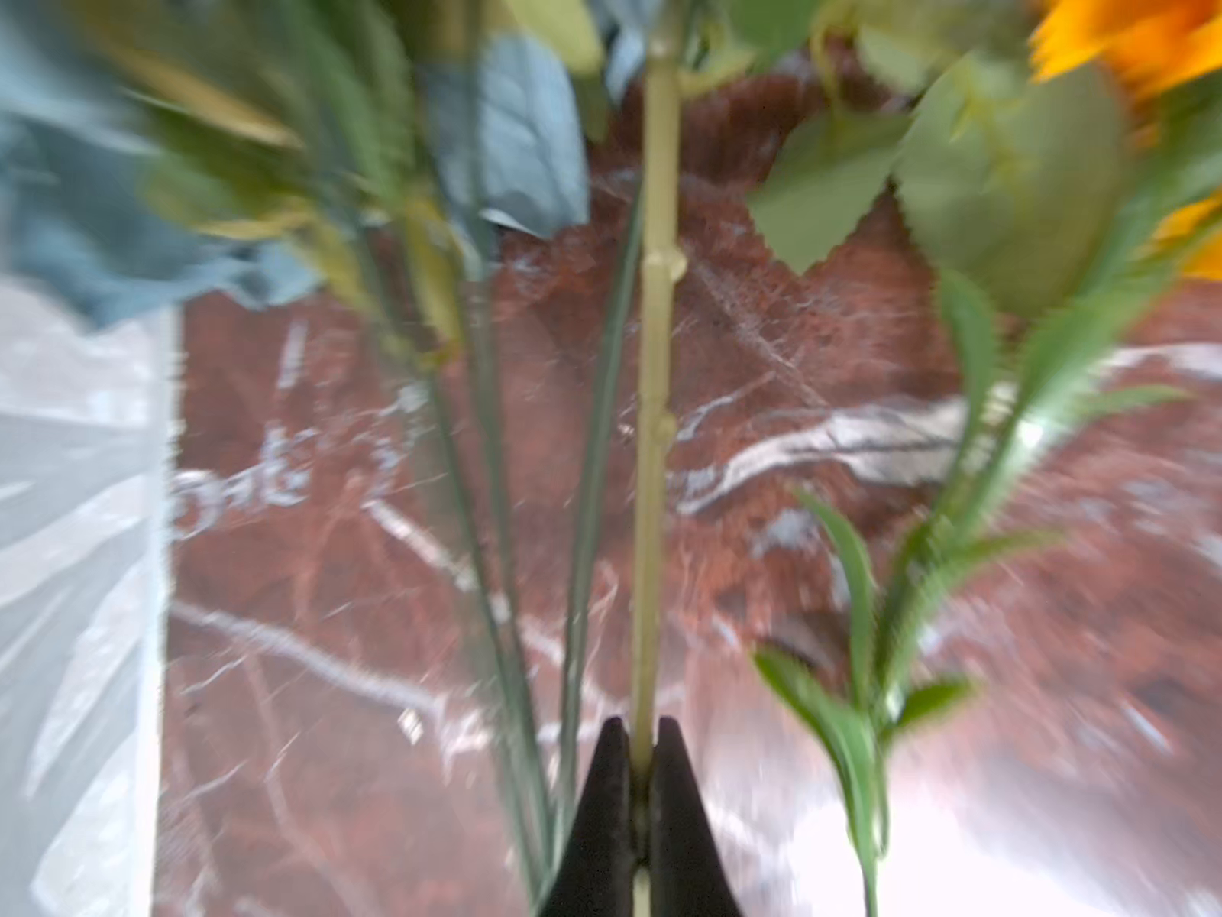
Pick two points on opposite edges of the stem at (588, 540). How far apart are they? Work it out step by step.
Actual size ≈ 14.6 cm
Edge pixels: (556, 814), (624, 236)
Size in pixels = sqrt((624 - 556)^2 + (814 - 236)^2) = 582 px
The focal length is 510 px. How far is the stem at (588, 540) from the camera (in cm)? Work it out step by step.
Depth = focal length * actual size / size in pixels = 510 * 14.6 / 582 = 12.8 cm
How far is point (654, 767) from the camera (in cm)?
8.0
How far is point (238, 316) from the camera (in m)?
0.16
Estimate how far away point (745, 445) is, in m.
0.12
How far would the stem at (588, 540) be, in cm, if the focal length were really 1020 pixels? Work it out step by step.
Depth = focal length * actual size / size in pixels = 1020 * 14.6 / 582 = 25.6 cm
